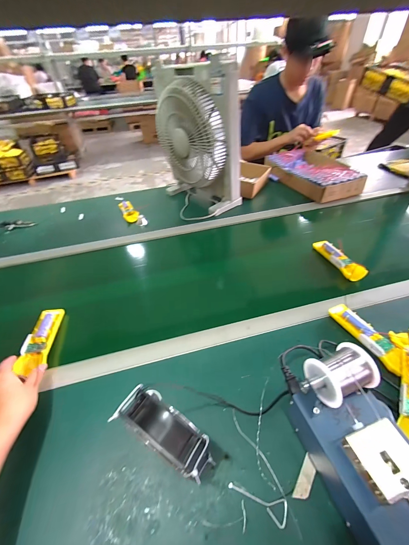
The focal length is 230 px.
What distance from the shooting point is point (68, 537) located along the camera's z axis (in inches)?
11.47

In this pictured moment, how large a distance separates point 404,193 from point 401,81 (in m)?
1.35

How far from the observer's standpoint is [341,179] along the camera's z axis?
0.85m

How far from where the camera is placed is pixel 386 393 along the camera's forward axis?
382 mm

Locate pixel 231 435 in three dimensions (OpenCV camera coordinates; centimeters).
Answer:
(4.5, 26.5, 36.2)

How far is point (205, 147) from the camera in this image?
74.0cm

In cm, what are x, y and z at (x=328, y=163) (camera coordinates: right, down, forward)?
(52.0, -45.3, 97.4)

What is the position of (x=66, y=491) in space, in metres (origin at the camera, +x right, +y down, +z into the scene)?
(-0.200, 0.318, 0.326)

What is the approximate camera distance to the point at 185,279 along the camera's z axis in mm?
1244

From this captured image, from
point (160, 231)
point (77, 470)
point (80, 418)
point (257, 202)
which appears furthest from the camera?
point (257, 202)

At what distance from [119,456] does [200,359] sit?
0.20 m

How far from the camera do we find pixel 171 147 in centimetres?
86.7

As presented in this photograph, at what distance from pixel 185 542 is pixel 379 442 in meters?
0.28

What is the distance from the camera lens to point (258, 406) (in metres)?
0.39

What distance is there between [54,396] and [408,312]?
2.453ft

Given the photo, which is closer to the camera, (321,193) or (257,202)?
(321,193)

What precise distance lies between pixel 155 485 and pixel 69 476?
13.3 cm

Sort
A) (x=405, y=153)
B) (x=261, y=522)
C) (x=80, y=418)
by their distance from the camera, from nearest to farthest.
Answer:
(x=261, y=522) → (x=80, y=418) → (x=405, y=153)

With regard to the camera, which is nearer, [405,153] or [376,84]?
[405,153]

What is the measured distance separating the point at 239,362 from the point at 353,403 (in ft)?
0.65

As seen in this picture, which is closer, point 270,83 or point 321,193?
point 321,193

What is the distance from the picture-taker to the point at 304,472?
0.32m

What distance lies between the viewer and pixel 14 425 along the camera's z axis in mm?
343
